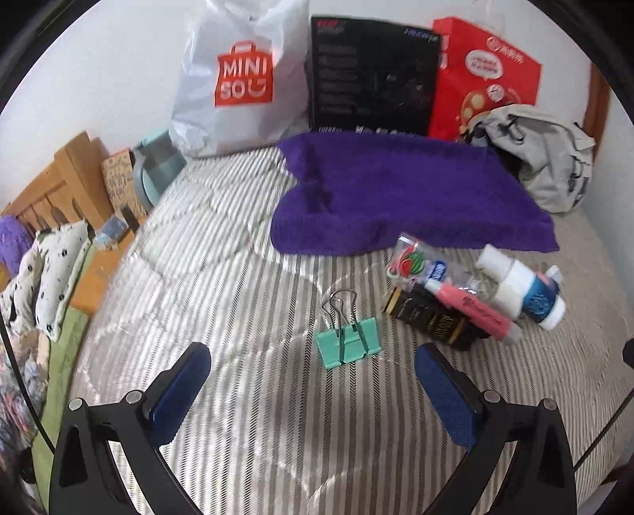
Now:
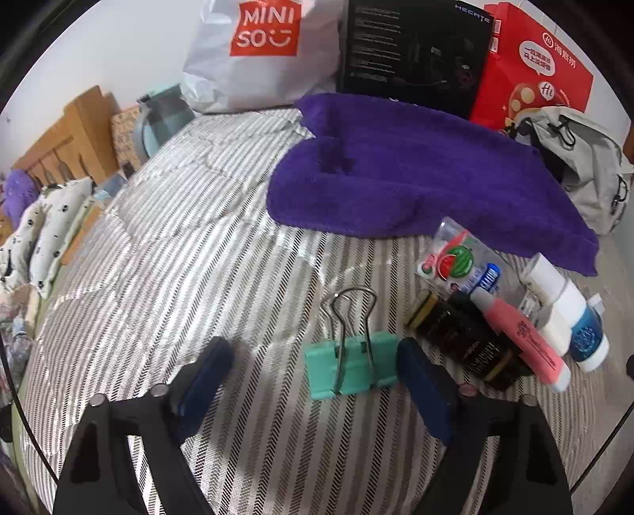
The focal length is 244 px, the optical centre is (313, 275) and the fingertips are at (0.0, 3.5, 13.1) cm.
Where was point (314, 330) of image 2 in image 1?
[320, 324]
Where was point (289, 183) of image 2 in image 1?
[286, 224]
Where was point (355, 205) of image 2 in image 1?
[336, 234]
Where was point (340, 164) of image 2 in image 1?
[322, 200]
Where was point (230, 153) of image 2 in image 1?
[229, 197]
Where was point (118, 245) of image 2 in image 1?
[150, 282]
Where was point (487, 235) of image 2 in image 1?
[440, 238]
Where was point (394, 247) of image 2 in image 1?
[369, 259]
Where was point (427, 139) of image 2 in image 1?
[391, 163]
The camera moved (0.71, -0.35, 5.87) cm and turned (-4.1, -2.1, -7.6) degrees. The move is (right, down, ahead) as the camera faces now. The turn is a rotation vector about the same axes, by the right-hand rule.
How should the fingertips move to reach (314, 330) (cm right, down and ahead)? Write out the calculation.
Match in image 1: (320, 324)
Lens distortion: small
Corrected for the turn = (320, 324) rotated by (4.1, 2.1, 7.6) degrees = (323, 307)
Disparity in y = 307 − 330 = -23 px
Pixels from centre = 307 − 275 = 32 px
Depth = (focal length × move down − pixels from centre × move ahead) ÷ disparity = (244 × (-0.35) − 32 × 5.87) ÷ (-23) = (-85.4 − 187.84) ÷ (-23) = -273.24 ÷ (-23) = 11.9 cm
Right of the camera = (x − centre x) × depth ÷ focal length = (314 − 313) × 11.9 ÷ 244 = 0.0 cm
Down from the camera = (y − centre y) × depth ÷ focal length = (330 − 275) × 11.9 ÷ 244 = 2.7 cm
From the fingertips = (right, down, depth) − fingertips = (0.0, 2.7, 11.9) − (0.0, 3.5, 13.1) = (0.0, -0.8, -1.2) cm
Between the fingers? yes
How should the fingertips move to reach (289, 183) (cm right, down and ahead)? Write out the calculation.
Match in image 1: (286, 224)
Lens distortion: too large to triangulate
Depth ≈ 14.4 cm
Right of the camera ≈ -1.5 cm
Down from the camera ≈ -5.7 cm
From the fingertips = (right, down, depth) − fingertips = (-1.5, -5.7, 14.4) − (0.0, 3.5, 13.1) = (-1.5, -9.2, 1.3) cm
Between the fingers? no
